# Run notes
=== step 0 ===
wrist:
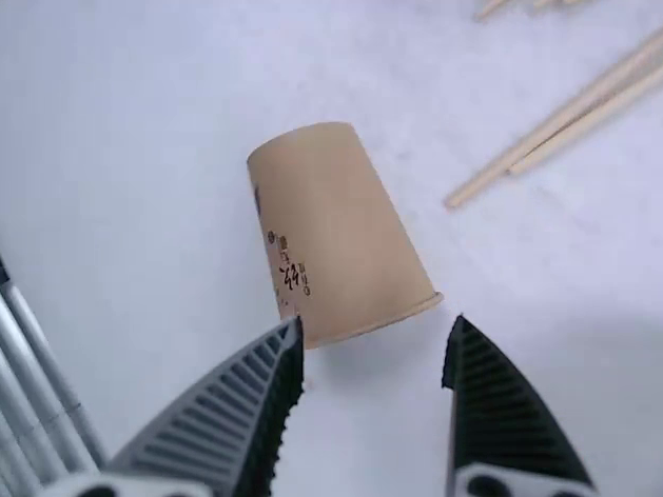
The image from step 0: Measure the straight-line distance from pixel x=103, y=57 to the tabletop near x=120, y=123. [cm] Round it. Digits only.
4

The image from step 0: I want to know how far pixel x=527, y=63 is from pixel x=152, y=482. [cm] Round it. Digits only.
19

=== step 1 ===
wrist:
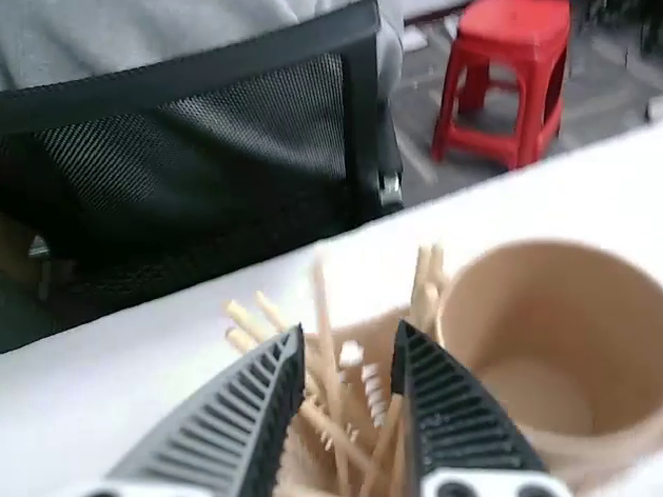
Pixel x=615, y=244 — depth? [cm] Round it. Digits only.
36

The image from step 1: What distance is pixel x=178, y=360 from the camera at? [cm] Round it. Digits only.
34

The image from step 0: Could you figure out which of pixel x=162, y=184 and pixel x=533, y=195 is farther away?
pixel x=162, y=184

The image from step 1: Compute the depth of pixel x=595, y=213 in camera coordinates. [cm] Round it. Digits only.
37

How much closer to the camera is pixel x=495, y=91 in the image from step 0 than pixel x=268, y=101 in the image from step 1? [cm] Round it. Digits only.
20

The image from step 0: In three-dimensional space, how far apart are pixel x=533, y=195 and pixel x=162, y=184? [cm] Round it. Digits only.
21

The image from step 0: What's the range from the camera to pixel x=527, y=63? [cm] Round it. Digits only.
19

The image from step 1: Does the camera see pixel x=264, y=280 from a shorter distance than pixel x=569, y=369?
No

